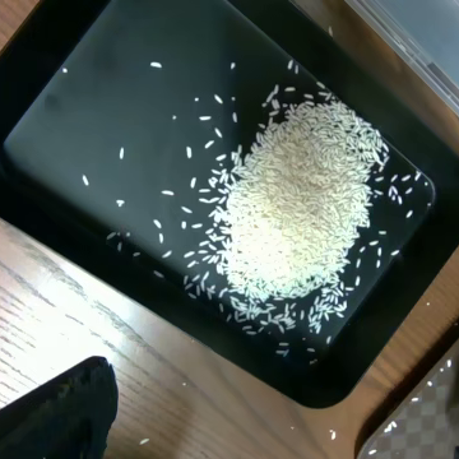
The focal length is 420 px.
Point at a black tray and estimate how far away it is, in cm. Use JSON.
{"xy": [45, 120], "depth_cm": 24.3}
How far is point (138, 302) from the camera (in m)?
0.242
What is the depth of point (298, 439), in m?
0.312
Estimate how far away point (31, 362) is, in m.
0.263
